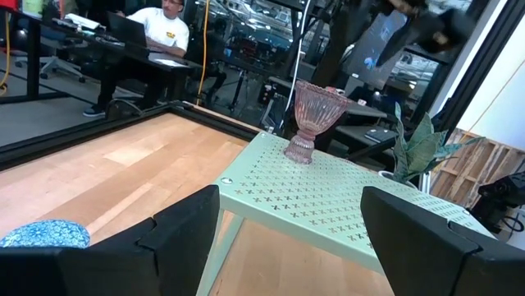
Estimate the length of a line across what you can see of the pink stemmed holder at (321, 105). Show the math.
Physical span ≈ 9.2 cm
Edge pixels: (300, 163), (324, 88)
Span in pixels = √((324 − 300)² + (163 − 88)²) = 79 px
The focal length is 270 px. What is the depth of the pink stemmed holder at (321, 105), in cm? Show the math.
Distance = focal length × physical span / span in pixels = 270 × 9.2 / 79 = 31.4 cm
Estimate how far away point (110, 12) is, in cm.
216.3
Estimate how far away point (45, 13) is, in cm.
209.2
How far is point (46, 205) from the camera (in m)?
0.309
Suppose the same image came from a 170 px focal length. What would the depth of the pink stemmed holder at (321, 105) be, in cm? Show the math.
Distance = focal length × physical span / span in pixels = 170 × 9.2 / 79 = 19.8 cm
